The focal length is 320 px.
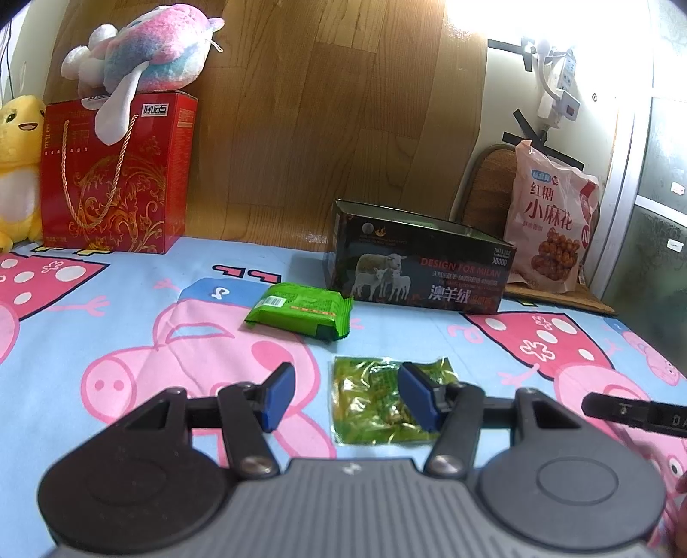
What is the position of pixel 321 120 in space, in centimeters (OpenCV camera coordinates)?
(-4.1, -24.2, 39.8)

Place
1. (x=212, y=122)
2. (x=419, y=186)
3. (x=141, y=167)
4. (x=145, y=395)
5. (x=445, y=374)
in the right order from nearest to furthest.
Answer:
1. (x=145, y=395)
2. (x=445, y=374)
3. (x=141, y=167)
4. (x=212, y=122)
5. (x=419, y=186)

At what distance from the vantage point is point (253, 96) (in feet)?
1.209

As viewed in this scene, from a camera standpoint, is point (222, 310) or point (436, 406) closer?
point (436, 406)

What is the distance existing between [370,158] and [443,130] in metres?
0.119

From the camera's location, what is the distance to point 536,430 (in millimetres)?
65

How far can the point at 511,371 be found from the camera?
0.244 metres

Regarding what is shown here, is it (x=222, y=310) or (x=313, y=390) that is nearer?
(x=313, y=390)

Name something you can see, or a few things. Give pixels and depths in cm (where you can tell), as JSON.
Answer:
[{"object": "red gift box", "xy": [116, 172], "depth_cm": 26.4}, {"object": "clear green crinkly pouch", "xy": [378, 404]}, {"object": "cartoon-pig bedsheet", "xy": [129, 309], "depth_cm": 21.6}]

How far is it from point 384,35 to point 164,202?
14.74 inches

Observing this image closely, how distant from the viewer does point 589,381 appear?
0.243 metres

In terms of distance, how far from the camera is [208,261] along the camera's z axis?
0.338 meters

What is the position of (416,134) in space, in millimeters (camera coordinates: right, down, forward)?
(96, -233, 419)

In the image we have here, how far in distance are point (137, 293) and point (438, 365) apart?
0.259m

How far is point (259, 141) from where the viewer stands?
401mm

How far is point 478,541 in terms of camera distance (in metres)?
0.038

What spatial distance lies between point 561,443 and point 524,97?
0.596m

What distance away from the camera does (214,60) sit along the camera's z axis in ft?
1.091
